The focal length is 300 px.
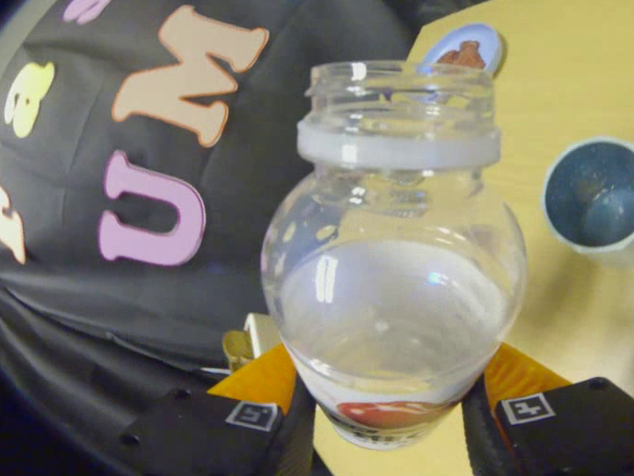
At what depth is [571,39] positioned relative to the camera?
7.24 inches

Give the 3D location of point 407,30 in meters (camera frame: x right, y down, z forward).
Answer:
(0.209, -0.653, 0.609)

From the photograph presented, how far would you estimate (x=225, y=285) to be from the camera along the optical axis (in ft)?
2.597

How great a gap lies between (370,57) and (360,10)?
0.172 metres

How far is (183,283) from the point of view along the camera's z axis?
2.499 feet

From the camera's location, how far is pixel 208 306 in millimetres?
800

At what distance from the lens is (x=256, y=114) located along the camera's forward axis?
654 mm

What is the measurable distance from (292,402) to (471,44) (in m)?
0.555

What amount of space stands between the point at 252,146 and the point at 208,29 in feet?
1.264

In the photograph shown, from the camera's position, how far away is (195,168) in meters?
0.669

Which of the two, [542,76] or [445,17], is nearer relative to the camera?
[542,76]

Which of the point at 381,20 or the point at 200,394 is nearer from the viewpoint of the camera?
the point at 200,394

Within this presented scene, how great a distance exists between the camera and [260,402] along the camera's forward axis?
0.086 meters

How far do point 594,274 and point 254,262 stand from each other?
738 millimetres

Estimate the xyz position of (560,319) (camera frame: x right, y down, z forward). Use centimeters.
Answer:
(20.3, 9.0, 18.8)

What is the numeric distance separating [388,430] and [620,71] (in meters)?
0.382

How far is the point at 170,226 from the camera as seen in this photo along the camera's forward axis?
0.704 meters

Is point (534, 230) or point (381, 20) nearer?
point (534, 230)

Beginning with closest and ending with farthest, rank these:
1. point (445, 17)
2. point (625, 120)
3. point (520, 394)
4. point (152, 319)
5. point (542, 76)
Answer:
point (520, 394) → point (625, 120) → point (542, 76) → point (445, 17) → point (152, 319)

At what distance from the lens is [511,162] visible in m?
0.281

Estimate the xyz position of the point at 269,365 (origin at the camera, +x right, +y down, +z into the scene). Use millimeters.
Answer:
(-22, 59, 111)

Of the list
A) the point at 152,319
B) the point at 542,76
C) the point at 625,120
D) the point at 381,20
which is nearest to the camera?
the point at 625,120

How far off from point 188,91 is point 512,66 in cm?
67.1
